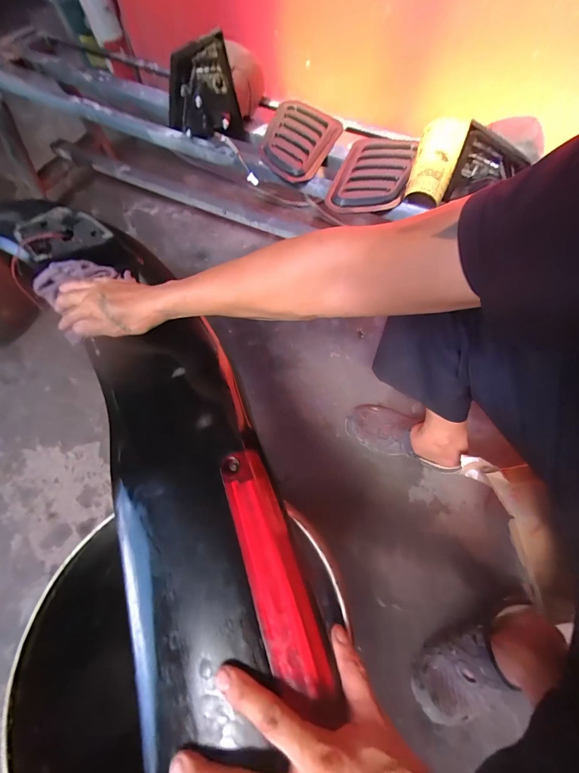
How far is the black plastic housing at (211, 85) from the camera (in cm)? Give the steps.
Opposite edges: (213, 31), (239, 139)
Actual size: about 21.6 cm
Size in pixels = sqrt((239 - 213)^2 + (139 - 31)^2) = 111 px
Focal length: about 300 px
Depth = focal length * actual size / size in pixels = 300 * 21.6 / 111 = 58.4 cm
